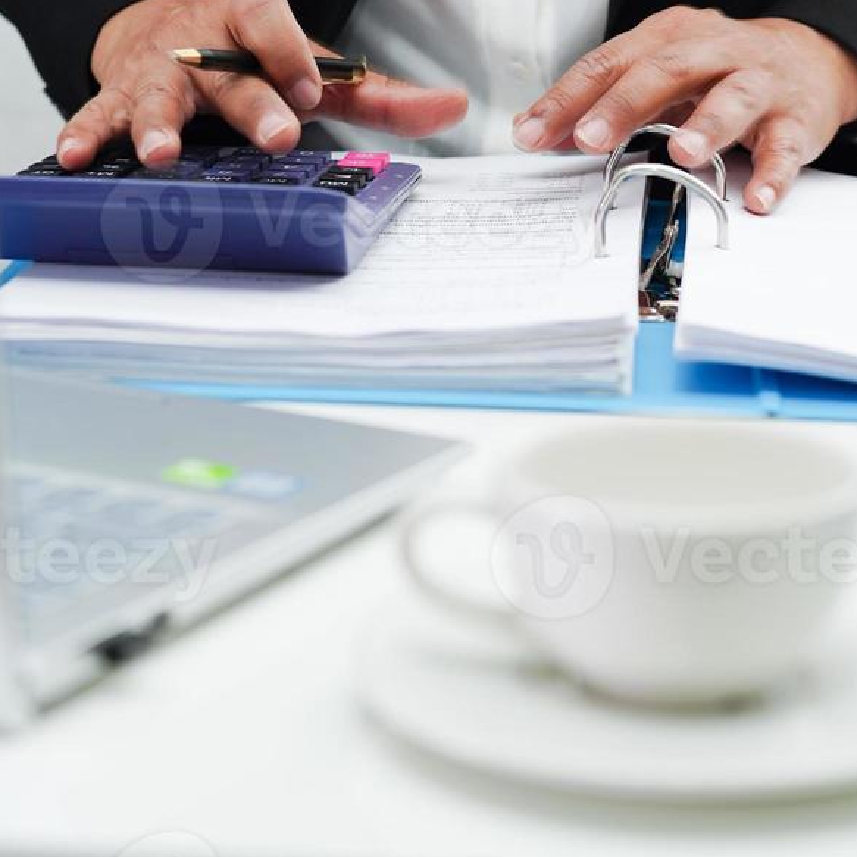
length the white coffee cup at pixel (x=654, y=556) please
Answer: Roughly 4.6 inches.
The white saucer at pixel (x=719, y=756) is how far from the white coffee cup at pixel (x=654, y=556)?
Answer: Roughly 2.1 inches.
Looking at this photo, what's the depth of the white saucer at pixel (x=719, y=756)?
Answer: Roughly 25.8 inches.
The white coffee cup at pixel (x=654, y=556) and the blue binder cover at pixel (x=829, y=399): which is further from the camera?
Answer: The blue binder cover.
